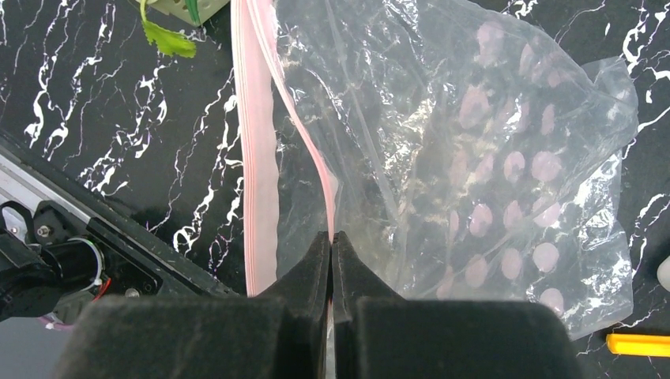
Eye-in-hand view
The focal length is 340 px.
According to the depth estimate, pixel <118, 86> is 408 millimetres from the camera.
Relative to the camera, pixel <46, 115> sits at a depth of 435 millimetres.
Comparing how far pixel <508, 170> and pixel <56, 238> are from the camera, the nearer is pixel <508, 170>.
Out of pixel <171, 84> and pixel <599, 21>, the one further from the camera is pixel <171, 84>.
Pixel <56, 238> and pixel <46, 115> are 158 millimetres apart.
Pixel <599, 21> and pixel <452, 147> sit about 163 millimetres from each other.
